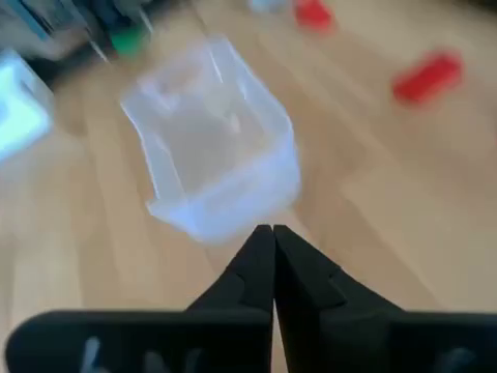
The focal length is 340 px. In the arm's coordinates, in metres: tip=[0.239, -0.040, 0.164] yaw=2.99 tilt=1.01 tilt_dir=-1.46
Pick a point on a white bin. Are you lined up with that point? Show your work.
White bin: pixel (209, 118)
Spot straight below the gripper: (340, 337)
Gap right in the image: about -0.115 m
Gap up in the image: about 0.256 m
Image right, in the arm's axes = (cos(yaw), sin(yaw)) = (cos(2.99), sin(2.99)) = (-0.989, 0.151)
Image up, in the arm's axes = (-sin(yaw), cos(yaw)) = (-0.151, -0.989)
Move = gap right * image right + gap up * image up = -0.115 * (-0.989, 0.151) + 0.256 * (-0.151, -0.989) = (0.075, -0.271) m
New position = tip + move = (0.239, -0.040) + (0.075, -0.271) = (0.314, -0.311) m
Distance to move = sqrt(0.075^2 + (-0.271)^2) = 0.281 m
Lined up (within 0.02 m)? 0.281 >= 0.02, so no
